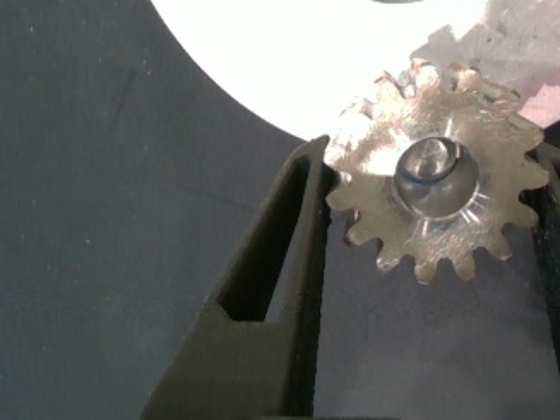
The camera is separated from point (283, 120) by 15.6 centimeters.
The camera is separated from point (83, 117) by 18.3 centimeters.
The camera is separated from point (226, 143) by 17.3 centimeters.
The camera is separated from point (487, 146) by 9.3 centimeters.
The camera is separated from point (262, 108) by 15.5 centimeters.
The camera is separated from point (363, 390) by 22.1 centimeters.
